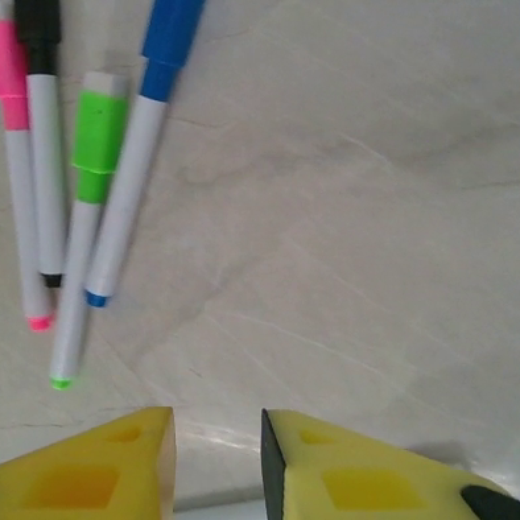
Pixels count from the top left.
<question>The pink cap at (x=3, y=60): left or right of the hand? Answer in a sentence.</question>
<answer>Relative to my fingers, the pink cap at (x=3, y=60) is on my left.</answer>
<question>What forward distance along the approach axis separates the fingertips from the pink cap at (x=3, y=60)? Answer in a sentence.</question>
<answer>In the gripper's forward direction, the gap from the tips to the pink cap at (x=3, y=60) measures 4.4 inches.</answer>
